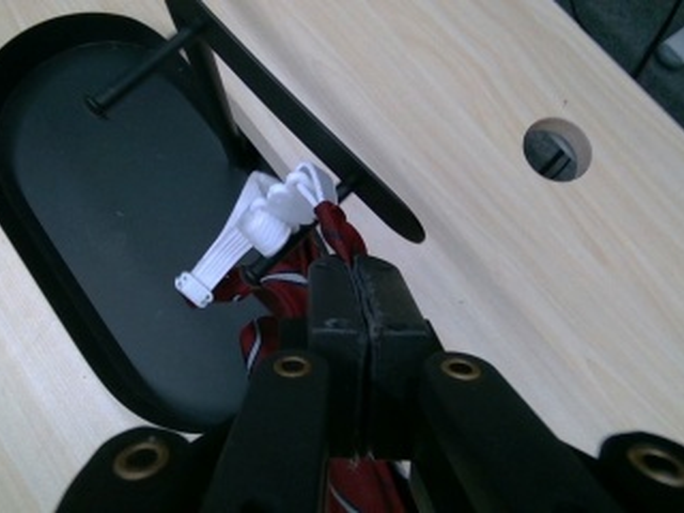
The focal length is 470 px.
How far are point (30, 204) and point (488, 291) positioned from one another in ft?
1.030

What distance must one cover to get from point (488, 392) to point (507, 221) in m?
0.282

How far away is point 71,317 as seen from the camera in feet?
0.936

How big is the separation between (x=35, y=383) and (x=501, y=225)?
12.70 inches

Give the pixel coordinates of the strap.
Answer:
(240,242)

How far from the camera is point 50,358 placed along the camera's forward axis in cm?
28.0

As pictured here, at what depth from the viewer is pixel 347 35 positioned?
1.141 ft

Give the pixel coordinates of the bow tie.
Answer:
[283, 293]

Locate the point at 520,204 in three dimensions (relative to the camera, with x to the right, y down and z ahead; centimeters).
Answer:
(12.3, -3.6, 33.3)

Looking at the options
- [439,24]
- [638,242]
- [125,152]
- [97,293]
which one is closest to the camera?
[97,293]

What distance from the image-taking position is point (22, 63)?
0.994 feet

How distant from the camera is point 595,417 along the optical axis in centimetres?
30.7

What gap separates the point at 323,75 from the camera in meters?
0.339

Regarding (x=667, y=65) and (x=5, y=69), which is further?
(x=667, y=65)

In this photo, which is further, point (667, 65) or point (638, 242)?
point (667, 65)

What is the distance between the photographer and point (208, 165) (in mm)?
315

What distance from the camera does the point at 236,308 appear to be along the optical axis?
0.297 metres

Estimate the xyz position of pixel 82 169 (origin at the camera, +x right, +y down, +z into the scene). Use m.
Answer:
(-0.179, -0.060, 0.306)

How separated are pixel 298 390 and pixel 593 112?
36.6cm
